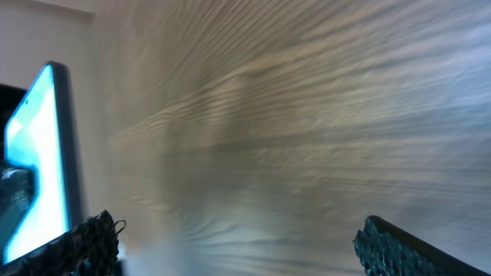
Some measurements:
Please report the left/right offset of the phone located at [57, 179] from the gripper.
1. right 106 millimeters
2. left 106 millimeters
2
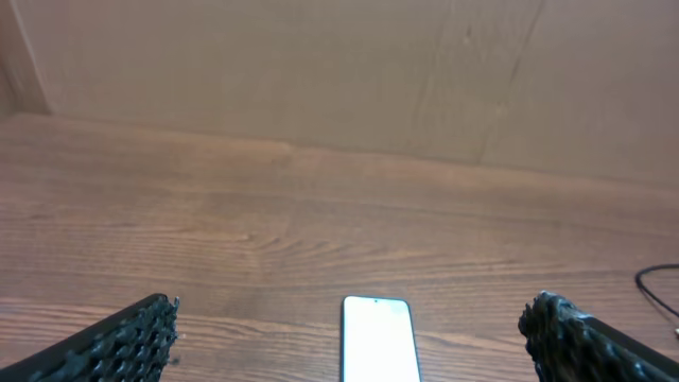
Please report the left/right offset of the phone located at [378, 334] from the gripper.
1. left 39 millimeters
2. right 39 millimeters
2
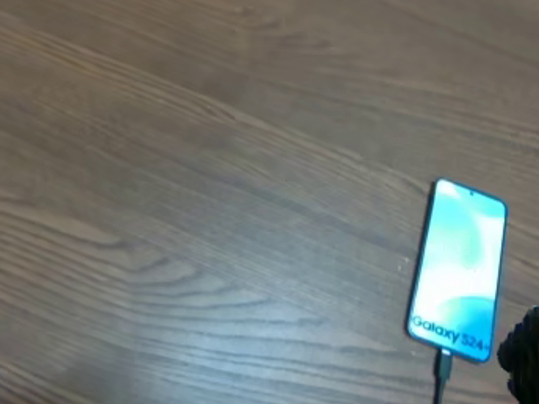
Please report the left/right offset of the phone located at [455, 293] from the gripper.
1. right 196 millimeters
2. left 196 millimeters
1
